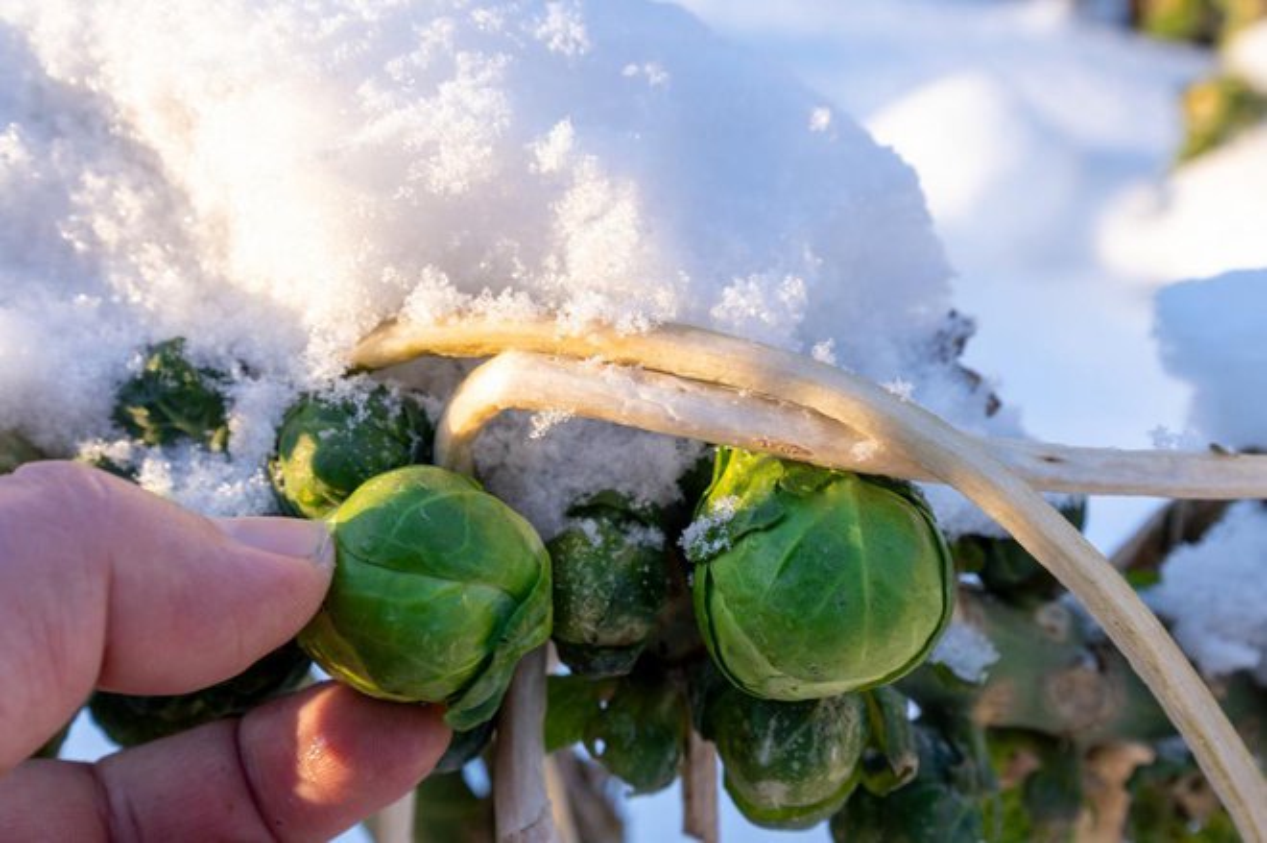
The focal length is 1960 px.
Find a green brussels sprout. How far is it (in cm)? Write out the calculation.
Location: (814, 577)
Opposite edges: (688, 530), (943, 626)
Size in pixels = sqrt((943 - 688)**2 + (626 - 530)**2) = 272 px
Real size ~ 3.4 cm
Depth = focal length * real size / size in pixels = 1960 * 3.4 / 272 = 24.5 cm
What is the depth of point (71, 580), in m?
0.233
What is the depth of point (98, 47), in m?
0.287
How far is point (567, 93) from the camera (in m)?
0.285
